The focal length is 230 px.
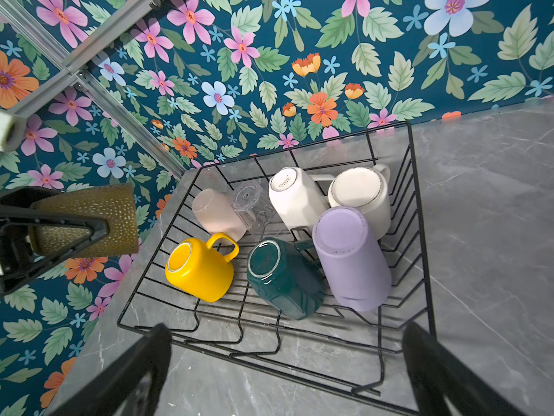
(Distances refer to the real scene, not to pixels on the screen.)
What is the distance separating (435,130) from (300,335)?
431mm

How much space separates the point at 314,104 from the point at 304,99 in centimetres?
2.5

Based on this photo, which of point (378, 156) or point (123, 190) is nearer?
point (123, 190)

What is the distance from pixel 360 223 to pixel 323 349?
200mm

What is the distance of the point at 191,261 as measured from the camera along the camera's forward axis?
387mm

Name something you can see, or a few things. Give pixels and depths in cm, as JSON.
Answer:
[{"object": "lilac tumbler", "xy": [350, 256], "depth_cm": 23.4}]

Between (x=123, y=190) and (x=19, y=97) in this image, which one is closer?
(x=123, y=190)

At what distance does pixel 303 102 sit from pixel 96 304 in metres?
0.761

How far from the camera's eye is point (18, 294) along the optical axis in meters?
0.546

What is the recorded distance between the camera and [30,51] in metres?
0.553

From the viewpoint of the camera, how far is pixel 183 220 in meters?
0.690

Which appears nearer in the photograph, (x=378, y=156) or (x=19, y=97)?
(x=378, y=156)

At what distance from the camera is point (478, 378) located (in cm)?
6.5

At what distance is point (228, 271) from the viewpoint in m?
0.450

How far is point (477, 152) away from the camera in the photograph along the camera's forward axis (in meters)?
0.388

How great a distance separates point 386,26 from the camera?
1.224ft

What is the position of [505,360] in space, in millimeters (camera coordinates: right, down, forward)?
(245, 153, 251)

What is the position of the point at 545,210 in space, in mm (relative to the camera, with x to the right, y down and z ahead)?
(356, 3, 303)
